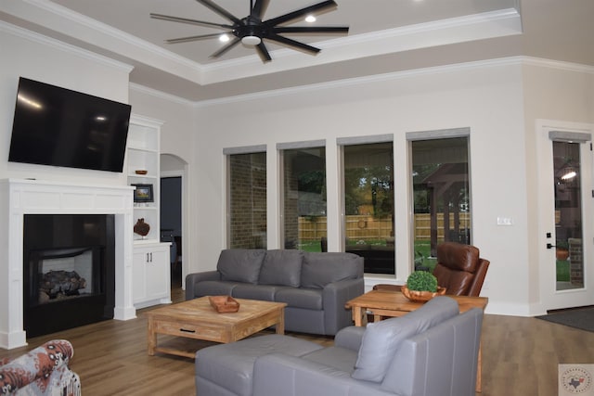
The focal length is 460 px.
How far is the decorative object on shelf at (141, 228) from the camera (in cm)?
673.0
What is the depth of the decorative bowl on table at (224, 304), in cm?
414.8
